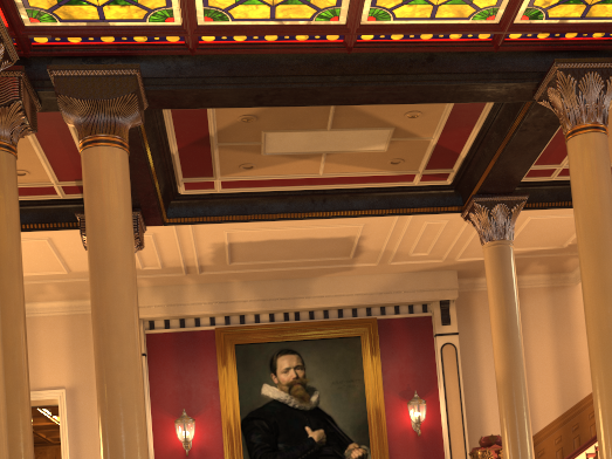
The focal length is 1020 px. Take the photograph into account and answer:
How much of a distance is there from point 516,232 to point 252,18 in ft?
23.7

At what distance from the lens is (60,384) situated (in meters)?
16.1

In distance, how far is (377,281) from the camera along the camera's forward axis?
1621 cm

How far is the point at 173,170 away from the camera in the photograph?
37.1 ft

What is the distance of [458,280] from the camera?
16.9 m

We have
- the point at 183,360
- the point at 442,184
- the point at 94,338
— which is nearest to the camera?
the point at 94,338

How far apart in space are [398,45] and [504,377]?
4158mm

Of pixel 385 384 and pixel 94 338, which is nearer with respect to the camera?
pixel 94 338

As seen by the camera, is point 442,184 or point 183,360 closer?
point 442,184

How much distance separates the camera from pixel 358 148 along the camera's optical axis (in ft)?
36.3

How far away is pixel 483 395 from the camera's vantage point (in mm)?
16381

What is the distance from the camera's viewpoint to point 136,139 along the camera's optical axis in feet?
32.0

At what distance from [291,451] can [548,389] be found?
4.38m

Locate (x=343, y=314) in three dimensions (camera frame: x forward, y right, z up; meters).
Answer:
(16.47, 0.58, -1.33)

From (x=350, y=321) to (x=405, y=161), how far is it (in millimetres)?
5344

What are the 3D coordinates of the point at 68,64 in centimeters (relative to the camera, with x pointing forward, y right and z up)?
(839, -177, 117)

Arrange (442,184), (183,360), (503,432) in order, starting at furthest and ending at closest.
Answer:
(183,360), (442,184), (503,432)

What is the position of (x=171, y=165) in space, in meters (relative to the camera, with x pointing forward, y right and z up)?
(11.15, -1.38, 0.61)

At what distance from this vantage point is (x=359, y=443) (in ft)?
51.8

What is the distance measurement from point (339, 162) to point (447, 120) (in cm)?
141

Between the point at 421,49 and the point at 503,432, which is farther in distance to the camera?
the point at 503,432

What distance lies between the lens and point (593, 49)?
9.09 m

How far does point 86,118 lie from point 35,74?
2.09 ft
